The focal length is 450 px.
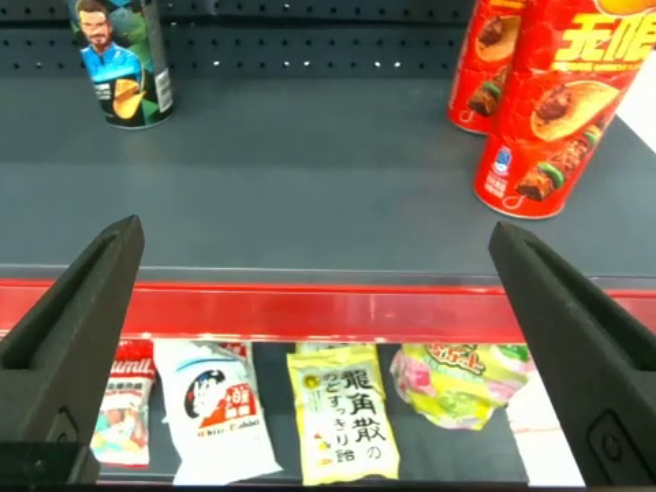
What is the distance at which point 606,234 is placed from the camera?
0.33 m

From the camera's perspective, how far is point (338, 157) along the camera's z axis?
0.38 meters

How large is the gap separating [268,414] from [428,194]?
0.41 m

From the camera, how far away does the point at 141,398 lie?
22.98 inches

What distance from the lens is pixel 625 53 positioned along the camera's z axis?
10.50 inches

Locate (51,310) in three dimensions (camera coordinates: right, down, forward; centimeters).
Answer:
(-5.7, 1.3, 8.8)

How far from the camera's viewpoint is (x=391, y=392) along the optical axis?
2.153 ft

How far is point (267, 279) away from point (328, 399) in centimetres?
38.4

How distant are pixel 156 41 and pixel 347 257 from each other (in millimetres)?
243

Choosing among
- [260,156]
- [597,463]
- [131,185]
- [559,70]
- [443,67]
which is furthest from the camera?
[443,67]

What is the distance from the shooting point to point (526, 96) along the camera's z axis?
290mm

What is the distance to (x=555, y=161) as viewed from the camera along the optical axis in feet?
1.01

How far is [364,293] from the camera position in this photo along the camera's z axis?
0.28 meters

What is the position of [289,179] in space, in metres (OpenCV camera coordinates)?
(-0.031, -0.051, 0.352)

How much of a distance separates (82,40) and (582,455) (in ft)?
1.36

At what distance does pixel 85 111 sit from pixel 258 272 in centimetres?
27.8

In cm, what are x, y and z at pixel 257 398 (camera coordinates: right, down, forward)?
(-9.4, 20.2, 59.0)

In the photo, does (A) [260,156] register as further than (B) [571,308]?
Yes

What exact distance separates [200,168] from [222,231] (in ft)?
0.27

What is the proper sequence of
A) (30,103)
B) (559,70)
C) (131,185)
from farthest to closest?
(30,103) → (131,185) → (559,70)

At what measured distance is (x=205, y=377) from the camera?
573mm

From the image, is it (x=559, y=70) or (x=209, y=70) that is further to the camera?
(x=209, y=70)
